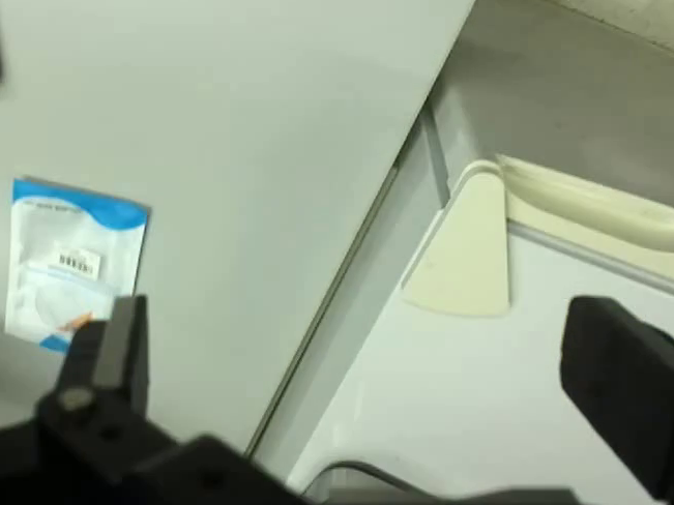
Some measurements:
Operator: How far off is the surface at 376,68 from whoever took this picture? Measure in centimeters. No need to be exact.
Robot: 69 cm
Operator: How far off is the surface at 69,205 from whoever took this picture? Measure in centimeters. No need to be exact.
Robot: 76 cm
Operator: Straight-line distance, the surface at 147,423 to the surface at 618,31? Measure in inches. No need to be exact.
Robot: 52 in
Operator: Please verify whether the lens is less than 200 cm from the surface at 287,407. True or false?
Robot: True
